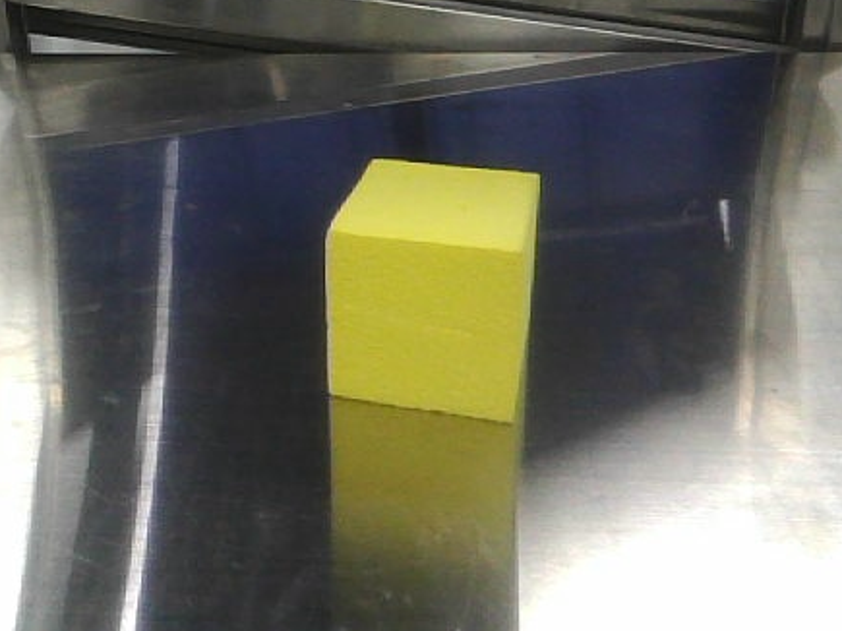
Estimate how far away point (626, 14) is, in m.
0.71
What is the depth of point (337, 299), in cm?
29.5
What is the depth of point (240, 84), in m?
0.71
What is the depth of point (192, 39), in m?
0.77
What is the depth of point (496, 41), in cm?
68.4
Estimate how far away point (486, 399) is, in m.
0.29
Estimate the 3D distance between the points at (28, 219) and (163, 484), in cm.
53.2
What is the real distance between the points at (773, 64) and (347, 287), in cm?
54.4
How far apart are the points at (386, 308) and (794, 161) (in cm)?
52.4
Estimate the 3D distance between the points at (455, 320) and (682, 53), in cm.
50.8
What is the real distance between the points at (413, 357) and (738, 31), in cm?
53.7
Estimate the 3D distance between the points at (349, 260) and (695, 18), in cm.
52.8
